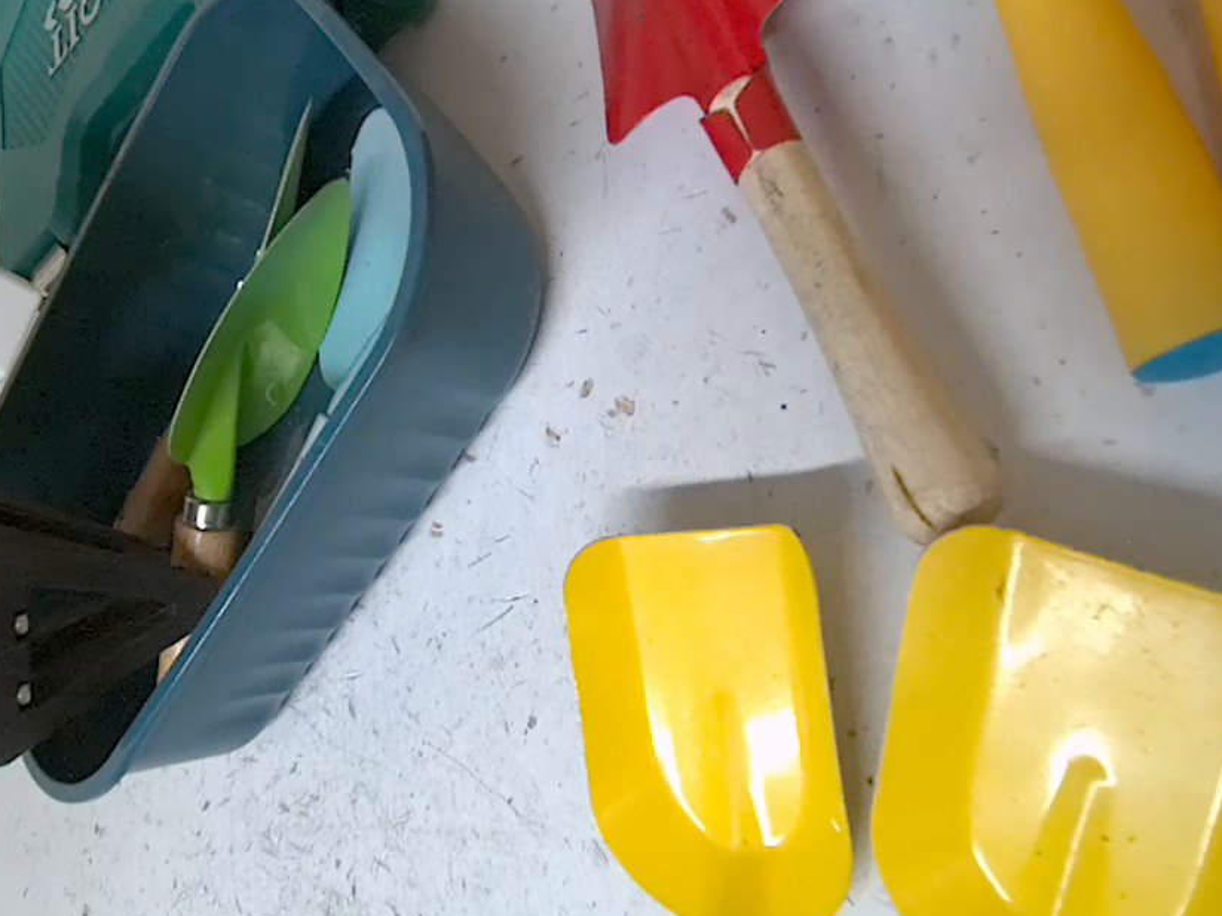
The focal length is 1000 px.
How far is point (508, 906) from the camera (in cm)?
27.9
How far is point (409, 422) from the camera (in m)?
0.278
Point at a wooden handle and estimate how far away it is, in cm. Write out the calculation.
Location: (930, 456)
Edges: (749, 162), (965, 522)
Span in the image = √((965 - 749)² + (522 - 162)²) = 420 px
True span ≈ 8.7 cm
Depth = focal length × true span / span in the image = 1000 × 8.7 / 420 = 20.7 cm
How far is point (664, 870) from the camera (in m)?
0.239
